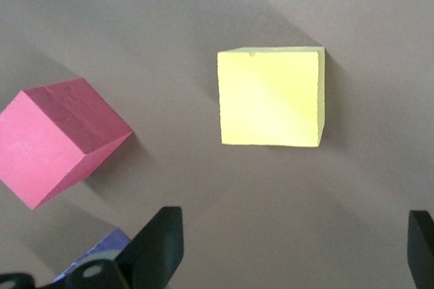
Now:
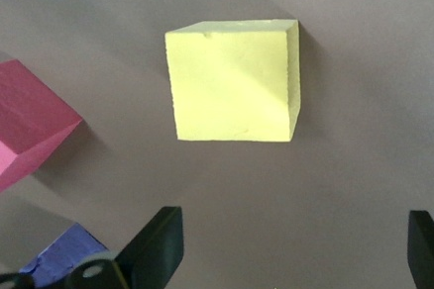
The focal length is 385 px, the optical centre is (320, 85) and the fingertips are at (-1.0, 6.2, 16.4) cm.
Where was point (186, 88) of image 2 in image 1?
[233, 98]
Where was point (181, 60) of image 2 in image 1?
[230, 75]
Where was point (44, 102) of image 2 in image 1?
[103, 114]
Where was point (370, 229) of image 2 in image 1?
[382, 239]
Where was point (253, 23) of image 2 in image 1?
[287, 48]
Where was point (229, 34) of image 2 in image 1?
[270, 53]
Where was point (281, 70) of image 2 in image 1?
[312, 84]
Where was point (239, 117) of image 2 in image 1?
[275, 124]
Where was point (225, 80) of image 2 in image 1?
[265, 92]
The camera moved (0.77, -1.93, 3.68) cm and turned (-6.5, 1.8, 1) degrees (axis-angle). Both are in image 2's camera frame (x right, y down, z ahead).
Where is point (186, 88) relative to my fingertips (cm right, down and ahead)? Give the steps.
Same point in image 1: (233, 98)
Lens distortion: small
Corrected for the turn = (233, 98) rotated by (6.5, -1.8, -1) degrees = (220, 56)
Disparity in x = 220 − 186 = 34 px
Pixels from centre = 220 − 320 = -100 px
Depth = (focal length × move right − pixels from centre × move ahead) / disparity = (385 × 0.77 − (-100) × 3.68) / 34 = (296.45 − (-368)) / 34 = 664.45 / 34 = 19.5 cm
Right of the camera = (x − centre x) × depth / focal length = (186 − 320) × 19.5 / 385 = -6.8 cm
Down from the camera = (y − centre y) × depth / focal length = (88 − 85) × 19.5 / 385 = 0.2 cm
Offset = (right, down, depth) − fingertips = (-6.8, 0.2, 19.5) − (-1.0, 6.2, 16.4) = (-5.8, -6.0, 3.1) cm
Would the fingertips close on that exact spot? no
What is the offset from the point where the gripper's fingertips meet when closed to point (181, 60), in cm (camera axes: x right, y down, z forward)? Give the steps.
Same point in image 1: (230, 75)
Lens distortion: small
Corrected for the turn = (230, 75) rotated by (6.5, -1.8, -1) degrees = (216, 32)
Disparity in x = 216 − 181 = 35 px
Pixels from centre = 216 − 320 = -104 px
Depth = (focal length × move right − pixels from centre × move ahead) / disparity = (385 × 0.77 − (-104) × 3.68) / 35 = (296.45 − (-382.72)) / 35 = 679.17 / 35 = 19.4 cm
Right of the camera = (x − centre x) × depth / focal length = (181 − 320) × 19.4 / 385 = -7.0 cm
Down from the camera = (y − centre y) × depth / focal length = (60 − 85) × 19.4 / 385 = -1.3 cm
Offset = (right, down, depth) − fingertips = (-7.0, -1.3, 19.4) − (-1.0, 6.2, 16.4) = (-6.0, -7.5, 3.0) cm
Would the fingertips close on that exact spot? no
